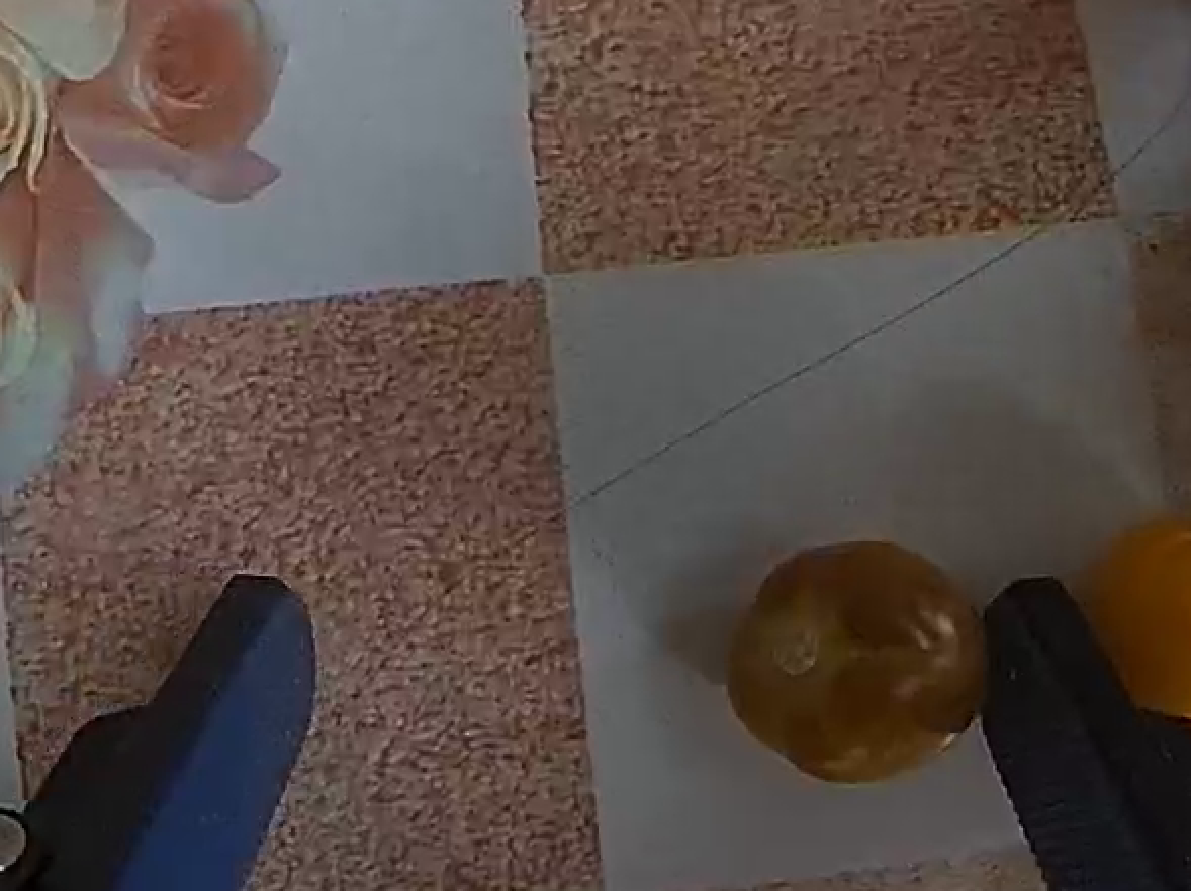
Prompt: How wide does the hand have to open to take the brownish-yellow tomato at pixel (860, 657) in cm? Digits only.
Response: 2.3

